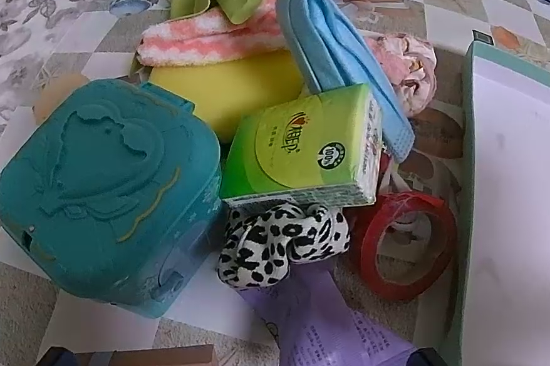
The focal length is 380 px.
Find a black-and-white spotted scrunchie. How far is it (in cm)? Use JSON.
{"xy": [282, 243], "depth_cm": 13.1}
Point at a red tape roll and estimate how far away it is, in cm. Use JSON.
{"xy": [404, 243], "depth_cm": 20.2}
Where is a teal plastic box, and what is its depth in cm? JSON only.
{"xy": [110, 193], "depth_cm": 12.9}
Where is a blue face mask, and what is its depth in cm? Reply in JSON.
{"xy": [336, 43], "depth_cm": 13.7}
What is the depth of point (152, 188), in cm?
12.9
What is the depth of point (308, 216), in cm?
13.8
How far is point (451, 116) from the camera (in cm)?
22.7
